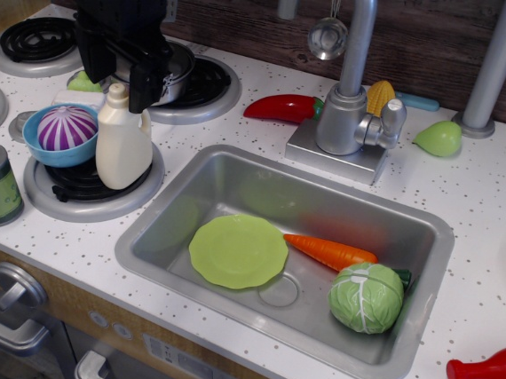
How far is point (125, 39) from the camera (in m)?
0.39
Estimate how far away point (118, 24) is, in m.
0.38
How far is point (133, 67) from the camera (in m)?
0.40
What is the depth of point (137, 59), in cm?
40.6
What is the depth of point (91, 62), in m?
0.45
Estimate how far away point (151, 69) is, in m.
0.40
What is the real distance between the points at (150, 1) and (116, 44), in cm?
4.5
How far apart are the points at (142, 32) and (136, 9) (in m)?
0.02
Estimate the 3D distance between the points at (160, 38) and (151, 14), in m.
0.02
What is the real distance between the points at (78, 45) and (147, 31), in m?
0.07
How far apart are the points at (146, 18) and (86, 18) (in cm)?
5.3
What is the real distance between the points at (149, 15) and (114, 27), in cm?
2.8
